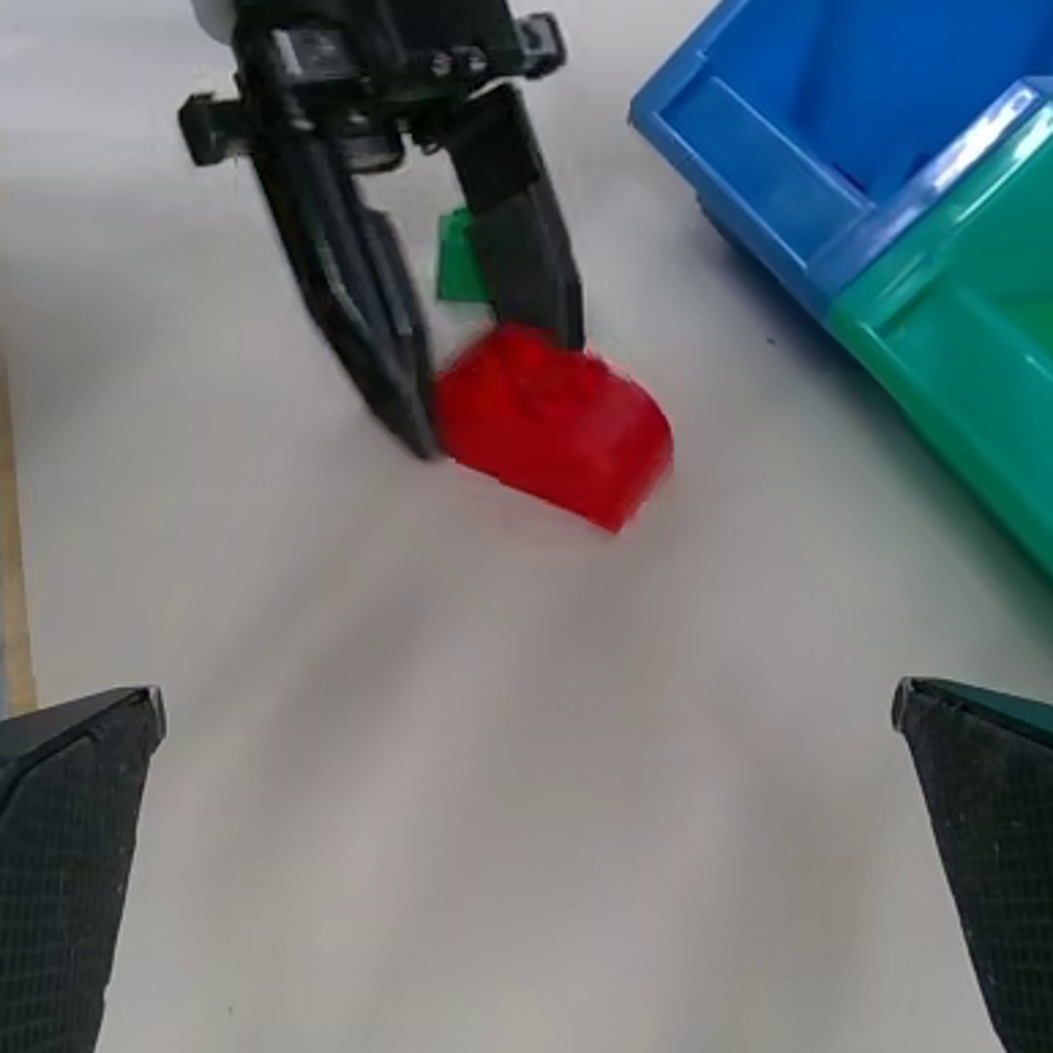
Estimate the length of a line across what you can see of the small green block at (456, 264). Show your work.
True size ≈ 2.2 cm
Opposite edges: (448, 215), (463, 301)
Size in the image = √((463 − 448)² + (301 − 215)²) = 87 px
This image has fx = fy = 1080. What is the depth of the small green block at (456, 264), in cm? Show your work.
Distance from the camera = focal length × true size / size in the image = 1080 × 2.2 / 87 = 27.3 cm
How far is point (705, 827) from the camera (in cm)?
19.2
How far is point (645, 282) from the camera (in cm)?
31.5
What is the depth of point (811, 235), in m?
0.269
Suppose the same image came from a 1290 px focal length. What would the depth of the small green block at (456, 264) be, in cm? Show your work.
Distance from the camera = focal length × true size / size in the image = 1290 × 2.2 / 87 = 32.6 cm
